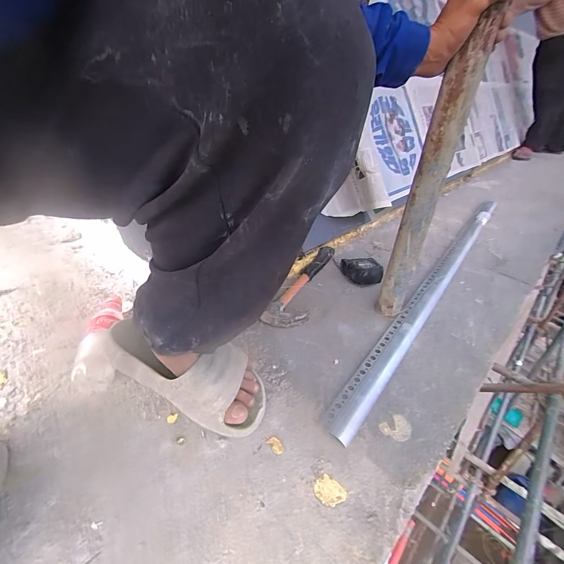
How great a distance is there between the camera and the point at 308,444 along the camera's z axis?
42.3 centimetres

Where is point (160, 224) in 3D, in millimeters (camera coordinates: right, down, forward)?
(-85, -41, 223)

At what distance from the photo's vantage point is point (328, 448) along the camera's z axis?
0.422m

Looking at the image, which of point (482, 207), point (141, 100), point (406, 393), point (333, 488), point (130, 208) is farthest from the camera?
point (482, 207)

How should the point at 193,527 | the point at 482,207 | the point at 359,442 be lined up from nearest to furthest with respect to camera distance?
1. the point at 193,527
2. the point at 359,442
3. the point at 482,207

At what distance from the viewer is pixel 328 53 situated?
12.3 cm

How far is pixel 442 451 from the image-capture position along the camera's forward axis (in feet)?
1.388

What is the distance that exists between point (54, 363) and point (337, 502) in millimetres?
473

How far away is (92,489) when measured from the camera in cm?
36.6

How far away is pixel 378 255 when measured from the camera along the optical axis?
864 millimetres

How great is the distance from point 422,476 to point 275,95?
0.452m

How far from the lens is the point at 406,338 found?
58.8 cm

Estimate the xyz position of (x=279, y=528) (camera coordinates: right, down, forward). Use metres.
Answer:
(-0.003, 0.267, 0.344)

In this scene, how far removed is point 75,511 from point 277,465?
22.8cm

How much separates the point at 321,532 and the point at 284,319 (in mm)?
322

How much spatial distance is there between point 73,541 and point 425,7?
190.5 cm

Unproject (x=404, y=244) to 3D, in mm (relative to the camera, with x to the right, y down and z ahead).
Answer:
(217, -66, 560)

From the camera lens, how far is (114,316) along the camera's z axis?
540 mm

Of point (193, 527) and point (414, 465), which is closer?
point (193, 527)

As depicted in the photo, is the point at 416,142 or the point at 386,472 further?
the point at 416,142

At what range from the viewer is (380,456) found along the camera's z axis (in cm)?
41.7

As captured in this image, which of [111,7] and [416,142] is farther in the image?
[416,142]

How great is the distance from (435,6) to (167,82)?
1773 millimetres
